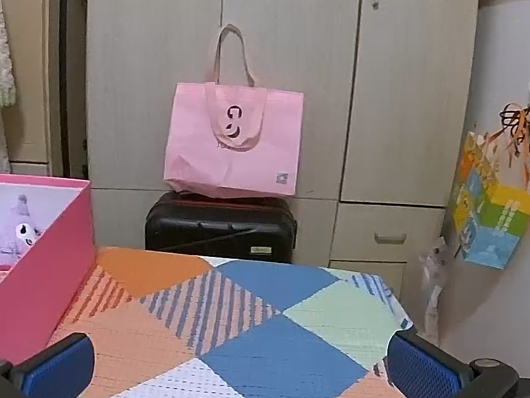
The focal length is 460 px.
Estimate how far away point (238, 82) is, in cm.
110.6
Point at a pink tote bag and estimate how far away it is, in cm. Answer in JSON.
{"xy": [235, 145], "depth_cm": 105.0}
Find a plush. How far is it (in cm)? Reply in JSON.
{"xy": [19, 231], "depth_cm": 50.2}
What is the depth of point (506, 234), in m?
0.821
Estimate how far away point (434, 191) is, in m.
1.235
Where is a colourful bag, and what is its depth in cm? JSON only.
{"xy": [493, 206], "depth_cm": 80.3}
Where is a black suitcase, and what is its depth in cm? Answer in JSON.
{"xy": [219, 228], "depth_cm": 103.0}
